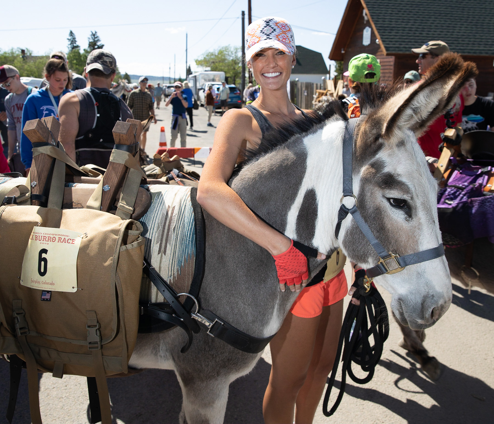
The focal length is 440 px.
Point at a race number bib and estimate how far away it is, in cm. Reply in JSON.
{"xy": [51, 259], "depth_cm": 138.1}
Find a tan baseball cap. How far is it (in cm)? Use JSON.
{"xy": [432, 48], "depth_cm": 322.6}
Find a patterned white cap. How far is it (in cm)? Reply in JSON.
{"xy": [269, 36], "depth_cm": 155.6}
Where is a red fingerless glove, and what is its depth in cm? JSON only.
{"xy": [291, 266], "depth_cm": 134.2}
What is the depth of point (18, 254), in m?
1.420
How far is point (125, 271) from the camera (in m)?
1.367
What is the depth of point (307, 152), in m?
1.395
